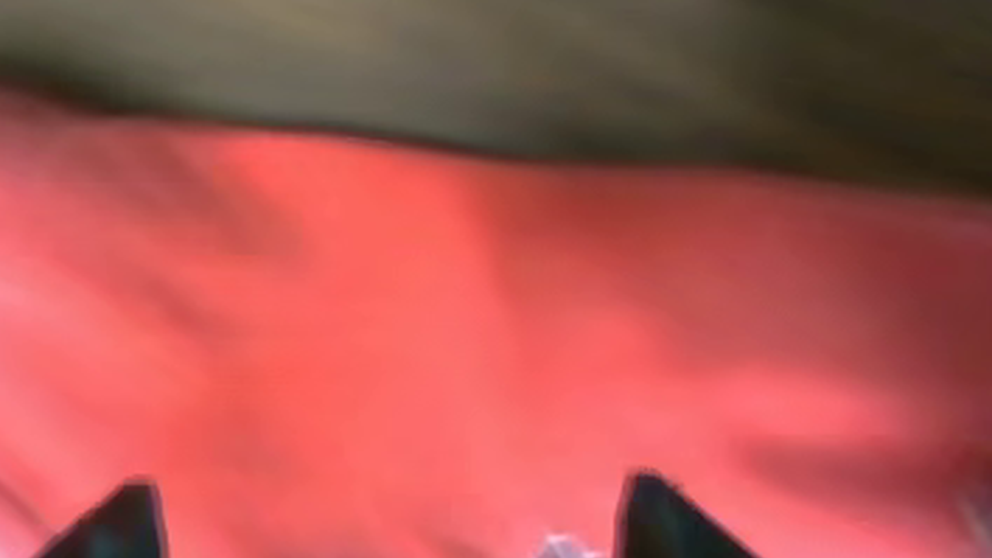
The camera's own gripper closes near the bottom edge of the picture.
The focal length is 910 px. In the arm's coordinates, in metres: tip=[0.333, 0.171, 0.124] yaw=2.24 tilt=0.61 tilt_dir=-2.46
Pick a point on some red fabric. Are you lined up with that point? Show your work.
Red fabric: pixel (382, 337)
Going straight down, the gripper lands at: (387, 454)
Error right in the picture ≈ -0.002 m
Error up in the picture ≈ 0.028 m
Picture right, in the arm's axes = (cos(yaw), sin(yaw)) = (cos(2.24), sin(2.24)) = (-0.620, 0.784)
Picture up, in the arm's axes = (-sin(yaw), cos(yaw)) = (-0.784, -0.620)
Move = error right × picture right + error up × picture up = -0.002 × (-0.620, 0.784) + 0.028 × (-0.784, -0.620) = (-0.021, -0.019) m
New position = tip + move = (0.333, 0.171) + (-0.021, -0.019) = (0.312, 0.152) m
Length of the move = √((-0.021)² + (-0.019)²) = 0.028 m
Lined up (within 0.02 m)? 0.028 ≥ 0.02, so no
